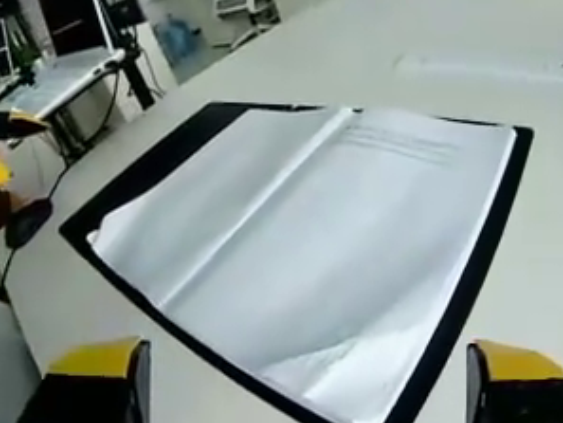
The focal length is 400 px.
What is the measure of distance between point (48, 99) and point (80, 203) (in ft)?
0.705

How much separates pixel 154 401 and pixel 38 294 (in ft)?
0.759

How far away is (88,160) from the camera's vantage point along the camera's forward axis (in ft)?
2.092

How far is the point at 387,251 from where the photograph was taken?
0.896 ft

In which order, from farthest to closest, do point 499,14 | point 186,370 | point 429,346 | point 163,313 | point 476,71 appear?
point 499,14 → point 476,71 → point 163,313 → point 186,370 → point 429,346

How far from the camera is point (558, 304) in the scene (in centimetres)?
19.9

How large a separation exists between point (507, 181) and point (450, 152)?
0.061m

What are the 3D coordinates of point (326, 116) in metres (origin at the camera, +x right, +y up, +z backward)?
(0.052, 0.108, -0.447)

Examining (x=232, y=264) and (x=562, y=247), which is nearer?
(x=562, y=247)

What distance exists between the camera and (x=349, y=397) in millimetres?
200

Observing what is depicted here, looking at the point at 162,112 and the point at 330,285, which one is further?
the point at 162,112

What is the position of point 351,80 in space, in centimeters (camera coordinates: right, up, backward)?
(9.6, 18.0, -52.6)

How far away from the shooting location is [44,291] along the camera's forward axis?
1.270 ft

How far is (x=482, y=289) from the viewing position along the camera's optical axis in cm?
23.1

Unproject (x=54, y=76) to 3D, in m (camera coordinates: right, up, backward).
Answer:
(-0.483, 0.270, -0.711)

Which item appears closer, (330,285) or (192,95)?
(330,285)

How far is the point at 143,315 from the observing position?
31.5 centimetres

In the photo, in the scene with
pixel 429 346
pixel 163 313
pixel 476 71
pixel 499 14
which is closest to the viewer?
pixel 429 346

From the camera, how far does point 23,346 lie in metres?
0.348

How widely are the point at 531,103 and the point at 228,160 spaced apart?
34.6 cm

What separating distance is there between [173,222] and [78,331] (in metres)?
0.145

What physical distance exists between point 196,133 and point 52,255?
10.26 inches

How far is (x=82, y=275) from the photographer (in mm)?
386
